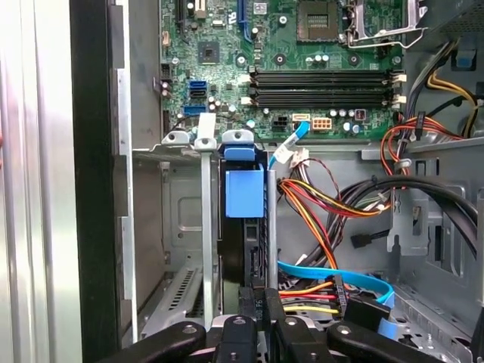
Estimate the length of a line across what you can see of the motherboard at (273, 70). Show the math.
True size ≈ 23.8 cm
Endpoints: (160, 70), (398, 70)
Apparent size = 398 - 160 = 238 px
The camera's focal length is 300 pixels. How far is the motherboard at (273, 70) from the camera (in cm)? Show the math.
Distance from the camera = focal length × true size / apparent size = 300 × 23.8 / 238 = 30.0 cm
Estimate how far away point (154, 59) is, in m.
0.289
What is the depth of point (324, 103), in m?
0.300
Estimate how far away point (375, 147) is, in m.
0.317
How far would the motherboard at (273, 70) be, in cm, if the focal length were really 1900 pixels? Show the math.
Distance from the camera = focal length × true size / apparent size = 1900 × 23.8 / 238 = 190.0 cm
